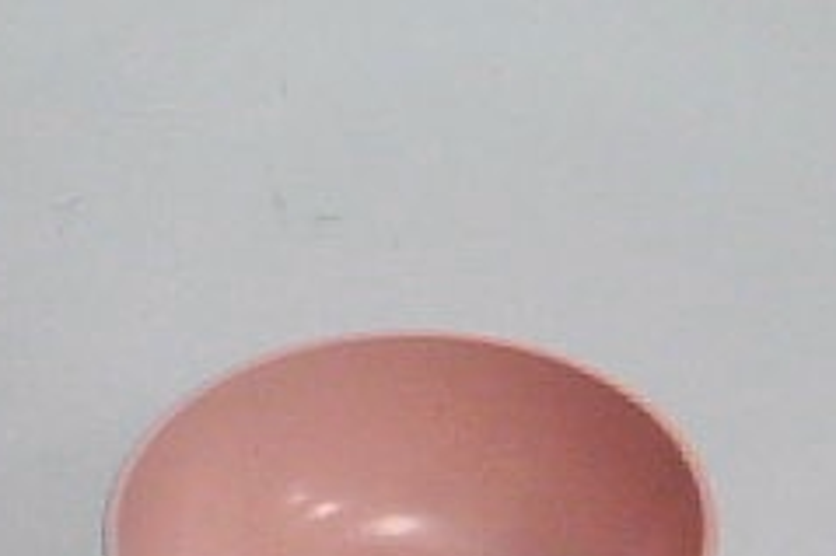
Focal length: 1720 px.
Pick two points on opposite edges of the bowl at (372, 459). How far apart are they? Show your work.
Real size ≈ 13.3 cm
Edge pixels: (116, 486), (712, 535)
Size in pixels = sqrt((712 - 116)^2 + (535 - 486)^2) = 598 px
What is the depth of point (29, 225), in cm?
59.9
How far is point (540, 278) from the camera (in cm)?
57.0
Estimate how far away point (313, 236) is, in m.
0.59
